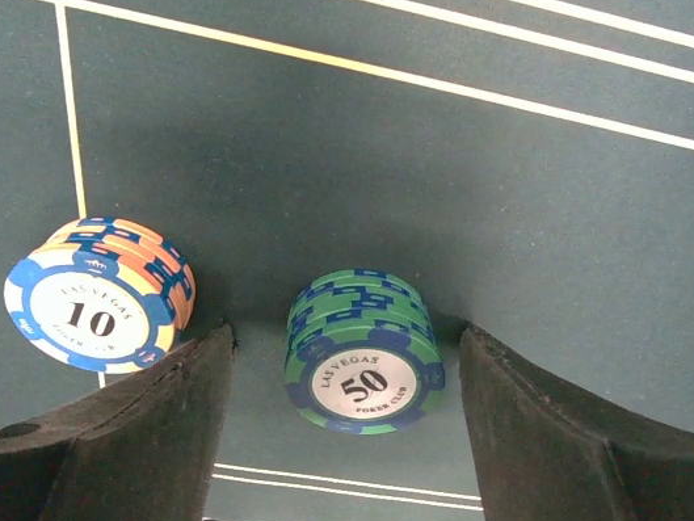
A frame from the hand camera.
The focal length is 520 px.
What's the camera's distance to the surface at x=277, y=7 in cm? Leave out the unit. 9.9
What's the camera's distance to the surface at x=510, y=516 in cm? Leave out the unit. 10.0
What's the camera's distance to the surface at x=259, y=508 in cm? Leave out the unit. 20.9
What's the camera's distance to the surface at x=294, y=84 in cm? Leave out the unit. 10.8
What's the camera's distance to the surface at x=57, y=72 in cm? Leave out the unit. 10.7
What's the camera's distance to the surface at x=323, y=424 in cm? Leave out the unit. 13.5
